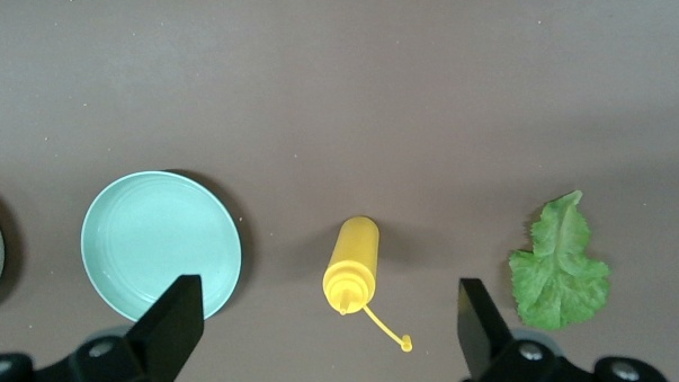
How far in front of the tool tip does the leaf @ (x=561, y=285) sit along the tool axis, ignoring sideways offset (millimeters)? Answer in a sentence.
The remaining forward travel before the fingers are even with the leaf @ (x=561, y=285) is 328 millimeters.
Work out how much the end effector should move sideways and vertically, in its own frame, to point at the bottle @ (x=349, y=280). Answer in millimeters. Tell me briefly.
You'd move 1 millimeter to the right and 96 millimeters down.
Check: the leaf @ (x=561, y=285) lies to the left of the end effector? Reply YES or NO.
NO
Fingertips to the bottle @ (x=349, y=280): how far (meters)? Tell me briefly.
Measured from the fingertips, the bottle @ (x=349, y=280) is 0.227 meters away.
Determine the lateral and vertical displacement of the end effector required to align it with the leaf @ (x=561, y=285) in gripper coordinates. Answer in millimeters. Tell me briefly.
Move 247 millimeters right and 164 millimeters down.
